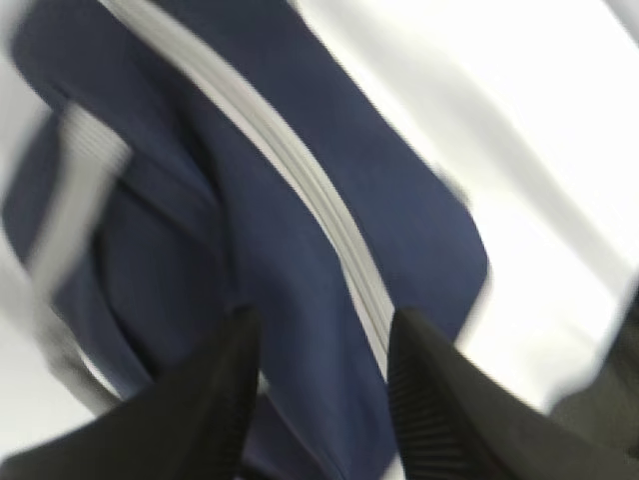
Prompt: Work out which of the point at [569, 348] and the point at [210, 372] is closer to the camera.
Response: The point at [210, 372].

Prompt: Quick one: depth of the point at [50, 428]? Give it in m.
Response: 0.309 m.

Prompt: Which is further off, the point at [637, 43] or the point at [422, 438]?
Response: The point at [637, 43].

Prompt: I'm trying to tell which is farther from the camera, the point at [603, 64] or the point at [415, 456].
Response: The point at [603, 64].

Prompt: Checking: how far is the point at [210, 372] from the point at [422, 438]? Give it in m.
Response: 0.041 m.

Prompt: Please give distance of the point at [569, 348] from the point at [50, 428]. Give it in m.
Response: 0.409 m.

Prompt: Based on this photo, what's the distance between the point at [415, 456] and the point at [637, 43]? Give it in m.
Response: 0.667 m.

